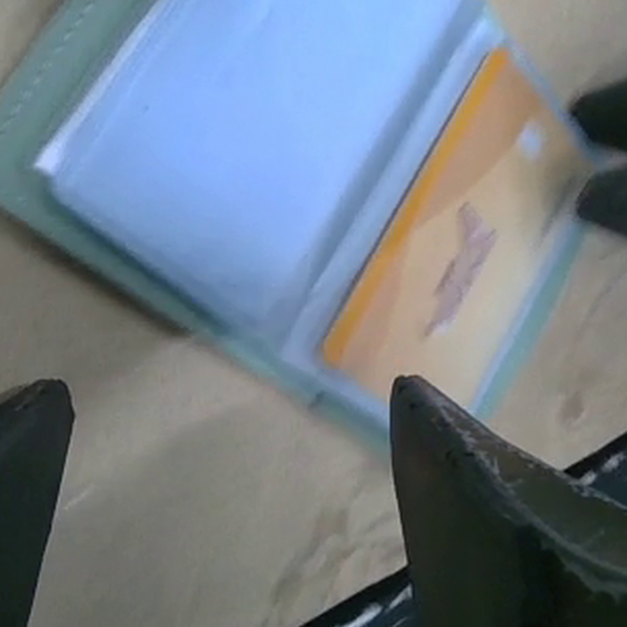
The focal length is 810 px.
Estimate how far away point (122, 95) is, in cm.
14.0
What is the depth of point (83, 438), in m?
0.158
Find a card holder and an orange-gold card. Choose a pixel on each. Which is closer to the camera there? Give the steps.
Card holder: pixel (223, 124), depth ~ 15.3 cm
Orange-gold card: pixel (434, 304), depth ~ 19.3 cm
Depths: 15.3 < 19.3
Closer: card holder
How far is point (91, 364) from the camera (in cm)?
15.5
